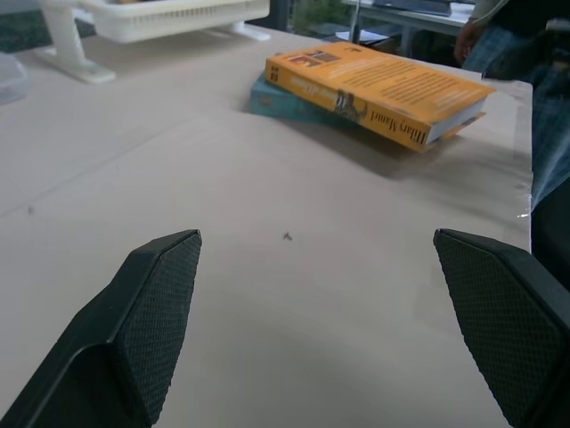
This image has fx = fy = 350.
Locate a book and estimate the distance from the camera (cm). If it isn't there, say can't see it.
383,89, 38.7 cm
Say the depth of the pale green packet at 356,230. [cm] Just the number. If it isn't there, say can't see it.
can't see it
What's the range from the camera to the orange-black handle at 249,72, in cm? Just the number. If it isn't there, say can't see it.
can't see it
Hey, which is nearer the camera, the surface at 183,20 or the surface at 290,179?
surface at 290,179
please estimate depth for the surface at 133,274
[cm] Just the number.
7.0
